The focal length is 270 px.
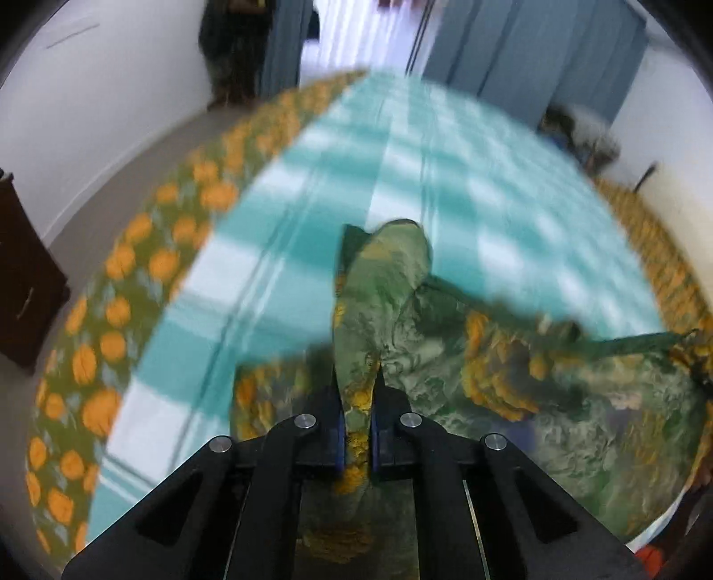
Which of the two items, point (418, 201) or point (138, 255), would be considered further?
point (418, 201)

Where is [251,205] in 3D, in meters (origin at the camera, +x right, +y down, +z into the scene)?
(-0.125, -0.112, 0.305)

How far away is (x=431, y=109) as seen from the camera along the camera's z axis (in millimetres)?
734

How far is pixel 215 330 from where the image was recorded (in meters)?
0.218

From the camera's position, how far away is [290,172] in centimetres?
35.7

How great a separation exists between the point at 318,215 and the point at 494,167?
0.513 metres

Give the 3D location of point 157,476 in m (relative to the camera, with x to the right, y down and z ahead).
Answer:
(-0.153, 0.140, 0.136)

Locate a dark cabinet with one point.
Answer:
(22, 277)

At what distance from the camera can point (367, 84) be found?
766 mm

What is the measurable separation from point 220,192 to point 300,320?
0.683 feet

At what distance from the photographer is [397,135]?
518 millimetres

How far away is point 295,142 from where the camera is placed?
41.5 cm

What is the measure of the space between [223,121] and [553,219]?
1.914 m

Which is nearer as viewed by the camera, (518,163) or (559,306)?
(559,306)

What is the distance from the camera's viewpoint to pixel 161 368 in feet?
0.611

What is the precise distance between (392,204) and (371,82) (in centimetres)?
80.5

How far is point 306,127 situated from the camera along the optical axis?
460mm

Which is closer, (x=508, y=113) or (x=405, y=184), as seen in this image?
(x=405, y=184)
